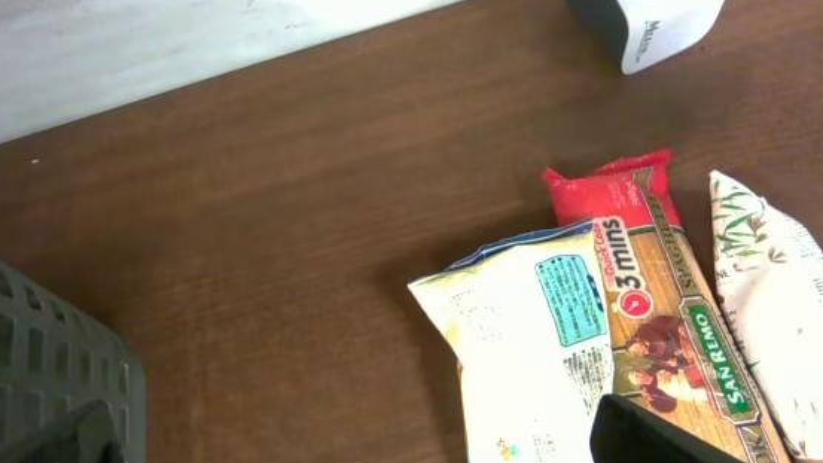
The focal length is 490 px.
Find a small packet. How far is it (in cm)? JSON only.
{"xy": [512, 304], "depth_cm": 32.6}
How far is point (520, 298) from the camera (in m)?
0.327
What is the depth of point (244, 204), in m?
0.440
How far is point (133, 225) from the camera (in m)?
0.452
